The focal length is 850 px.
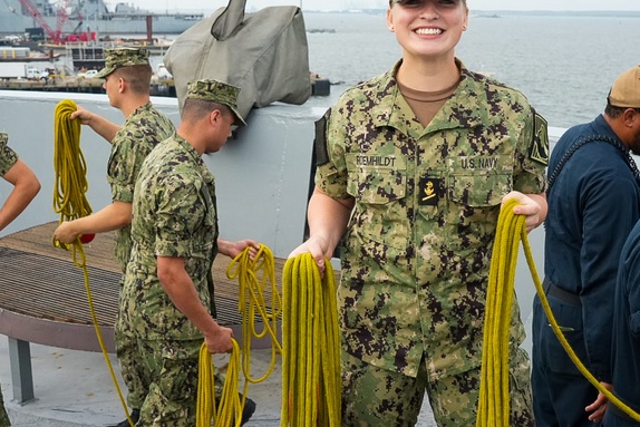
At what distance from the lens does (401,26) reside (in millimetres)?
2206

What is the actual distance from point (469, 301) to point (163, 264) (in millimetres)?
1113

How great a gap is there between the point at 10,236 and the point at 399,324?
12.2 feet

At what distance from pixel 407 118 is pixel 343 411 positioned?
0.85 meters

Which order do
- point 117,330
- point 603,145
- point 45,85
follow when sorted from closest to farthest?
point 603,145
point 117,330
point 45,85

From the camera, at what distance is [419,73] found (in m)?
2.29

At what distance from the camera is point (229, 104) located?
3.13 metres

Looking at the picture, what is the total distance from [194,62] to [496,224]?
3070 mm

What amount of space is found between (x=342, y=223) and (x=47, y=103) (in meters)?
4.19

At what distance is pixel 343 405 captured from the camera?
2.42 meters

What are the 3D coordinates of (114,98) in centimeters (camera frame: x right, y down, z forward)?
(-94, -53, 388)

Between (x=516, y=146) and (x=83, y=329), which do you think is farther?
(x=83, y=329)

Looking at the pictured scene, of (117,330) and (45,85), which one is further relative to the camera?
(45,85)

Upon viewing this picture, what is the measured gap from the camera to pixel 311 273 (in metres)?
2.09

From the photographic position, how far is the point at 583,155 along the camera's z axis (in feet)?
9.37

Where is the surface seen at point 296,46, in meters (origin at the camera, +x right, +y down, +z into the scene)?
(-0.14, -1.01, 5.06)

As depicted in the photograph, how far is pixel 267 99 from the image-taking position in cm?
509

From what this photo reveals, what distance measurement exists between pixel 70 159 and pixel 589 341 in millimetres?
2870

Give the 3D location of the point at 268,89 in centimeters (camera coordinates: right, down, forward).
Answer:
(-31, -74, 507)

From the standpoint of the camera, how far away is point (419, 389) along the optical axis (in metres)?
2.40

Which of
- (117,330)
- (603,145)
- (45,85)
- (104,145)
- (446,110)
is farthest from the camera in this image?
(45,85)

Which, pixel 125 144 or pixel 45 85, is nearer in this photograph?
pixel 125 144

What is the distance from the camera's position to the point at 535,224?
210cm
